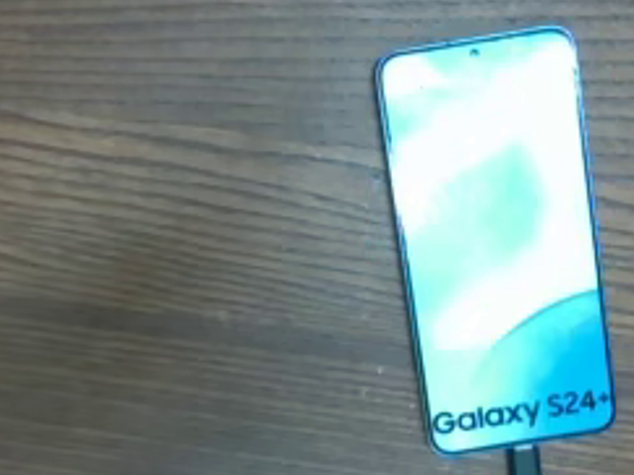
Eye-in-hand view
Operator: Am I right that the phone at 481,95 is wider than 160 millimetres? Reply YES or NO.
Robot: NO
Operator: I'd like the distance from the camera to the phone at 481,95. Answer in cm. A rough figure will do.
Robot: It's about 32 centimetres away.
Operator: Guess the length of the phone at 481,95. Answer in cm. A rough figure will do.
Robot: Around 16 centimetres long.
